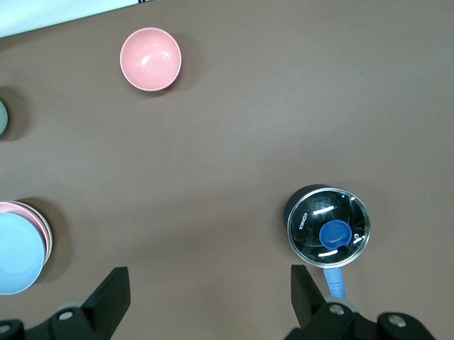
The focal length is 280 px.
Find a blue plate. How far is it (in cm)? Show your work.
Pixel: (18, 253)
Opposite edges: (22, 217), (22, 290)
Apparent size = 290 − 217 = 73 px
True size ≈ 17.7 cm
Depth = focal length × true size ÷ apparent size = 280 × 17.7 ÷ 73 = 67.9 cm
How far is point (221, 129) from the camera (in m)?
0.65
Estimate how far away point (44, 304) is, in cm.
72.8
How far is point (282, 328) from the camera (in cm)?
68.9
